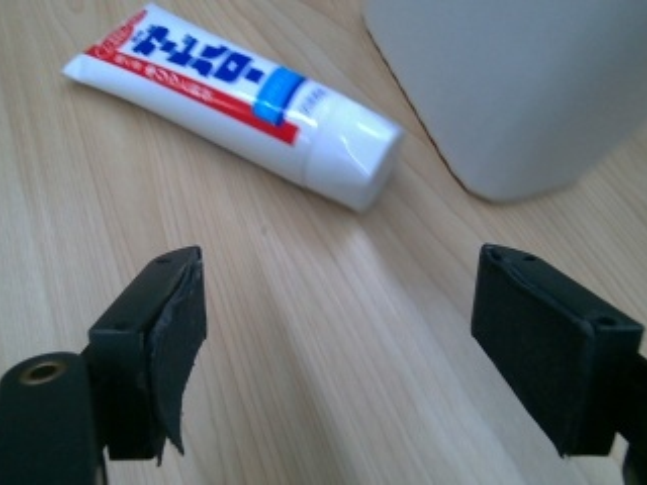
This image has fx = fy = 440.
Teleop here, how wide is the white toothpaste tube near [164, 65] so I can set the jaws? Around 3.9 centimeters, I'd say.
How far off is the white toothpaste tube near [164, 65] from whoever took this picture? Around 18.5 centimeters.
